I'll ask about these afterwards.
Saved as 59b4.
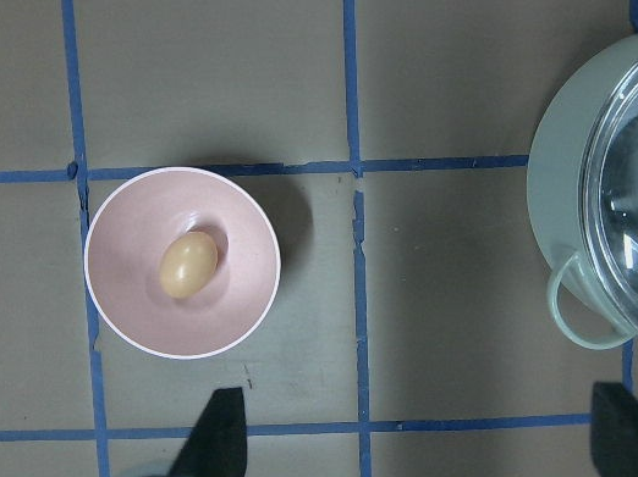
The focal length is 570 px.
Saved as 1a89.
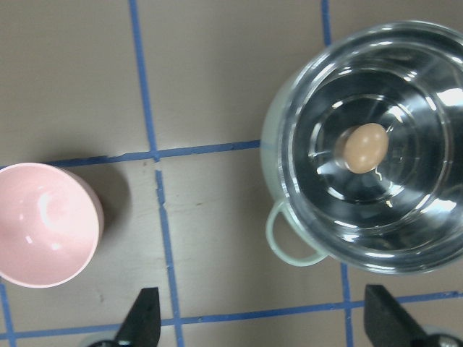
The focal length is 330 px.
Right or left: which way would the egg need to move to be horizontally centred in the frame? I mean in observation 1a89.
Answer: left
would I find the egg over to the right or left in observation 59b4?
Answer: left
